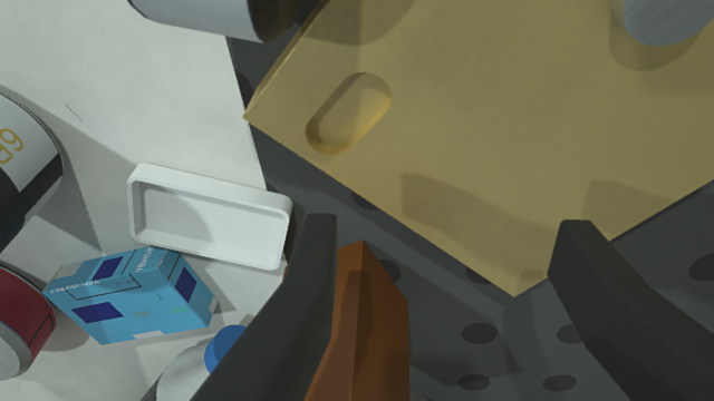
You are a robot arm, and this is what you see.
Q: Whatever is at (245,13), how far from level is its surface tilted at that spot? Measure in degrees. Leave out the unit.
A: 41
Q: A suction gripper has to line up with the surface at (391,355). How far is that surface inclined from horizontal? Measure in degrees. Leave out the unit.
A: 90
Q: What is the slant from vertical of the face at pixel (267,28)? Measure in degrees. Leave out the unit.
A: 26
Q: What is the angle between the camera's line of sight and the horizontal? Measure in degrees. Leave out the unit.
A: 50
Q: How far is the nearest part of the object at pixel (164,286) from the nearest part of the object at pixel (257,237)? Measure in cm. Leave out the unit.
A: 0.6
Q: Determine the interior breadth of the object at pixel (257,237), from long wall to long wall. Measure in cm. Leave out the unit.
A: 3.8
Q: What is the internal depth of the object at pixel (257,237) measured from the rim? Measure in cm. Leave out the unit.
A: 0.8
